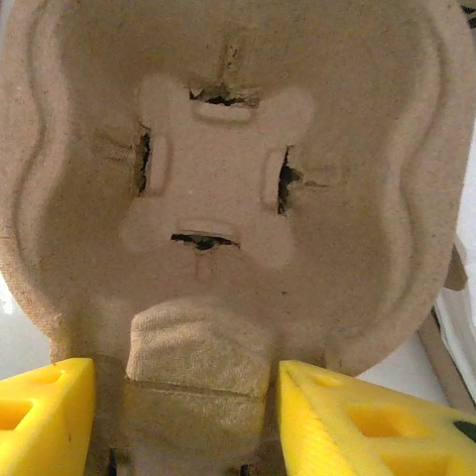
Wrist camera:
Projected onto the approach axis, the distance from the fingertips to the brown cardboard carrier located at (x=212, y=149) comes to 0.055m.
